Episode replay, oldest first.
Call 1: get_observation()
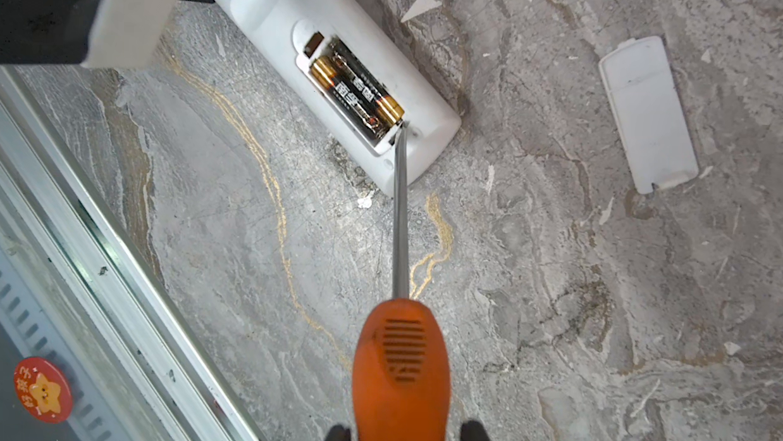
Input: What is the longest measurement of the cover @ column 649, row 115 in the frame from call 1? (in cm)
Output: 6.2
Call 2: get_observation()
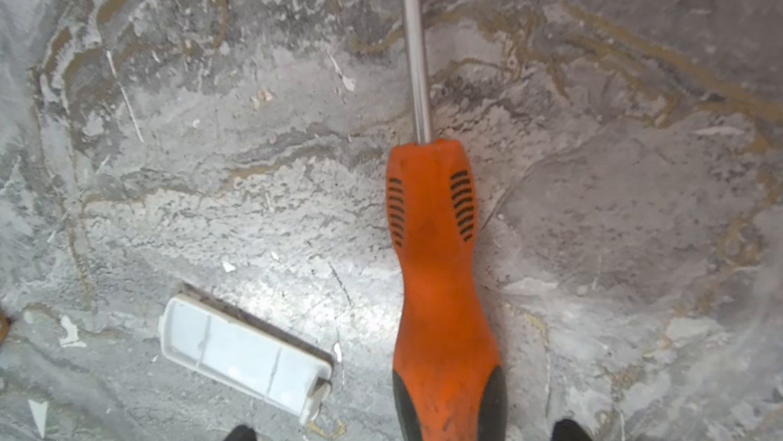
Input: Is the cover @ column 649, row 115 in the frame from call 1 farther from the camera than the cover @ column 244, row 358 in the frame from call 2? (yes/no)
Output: yes
